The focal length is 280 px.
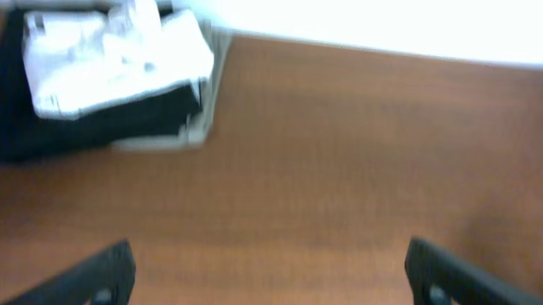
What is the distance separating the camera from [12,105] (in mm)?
347

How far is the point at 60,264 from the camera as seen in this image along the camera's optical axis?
0.31 meters

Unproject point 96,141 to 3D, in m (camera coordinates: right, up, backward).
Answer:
(-0.232, 0.015, -0.371)

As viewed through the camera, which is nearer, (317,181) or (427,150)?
(317,181)

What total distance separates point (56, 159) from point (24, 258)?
5.00 inches

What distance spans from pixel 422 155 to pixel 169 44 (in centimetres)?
42.4

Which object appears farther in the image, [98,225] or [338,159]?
[338,159]

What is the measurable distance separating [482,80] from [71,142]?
74.1 centimetres

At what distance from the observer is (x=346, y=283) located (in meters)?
0.34

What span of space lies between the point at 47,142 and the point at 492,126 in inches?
27.97

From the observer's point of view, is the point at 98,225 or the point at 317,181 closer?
the point at 98,225

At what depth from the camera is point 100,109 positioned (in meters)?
0.36

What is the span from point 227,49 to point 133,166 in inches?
10.84

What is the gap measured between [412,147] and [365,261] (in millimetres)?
214

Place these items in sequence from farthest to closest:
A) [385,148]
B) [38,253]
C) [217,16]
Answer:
[217,16]
[385,148]
[38,253]

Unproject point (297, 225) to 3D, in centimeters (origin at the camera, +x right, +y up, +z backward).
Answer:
(3.4, -9.7, -37.3)

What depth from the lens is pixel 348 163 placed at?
432mm

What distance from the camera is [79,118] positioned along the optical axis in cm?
35.4

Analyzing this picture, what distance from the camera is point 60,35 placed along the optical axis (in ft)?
1.21

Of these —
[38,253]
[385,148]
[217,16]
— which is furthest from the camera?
[217,16]

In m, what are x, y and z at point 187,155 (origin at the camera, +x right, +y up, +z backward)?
(-0.120, -0.005, -0.402)

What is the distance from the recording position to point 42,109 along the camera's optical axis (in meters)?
0.34

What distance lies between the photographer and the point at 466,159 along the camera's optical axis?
1.526ft
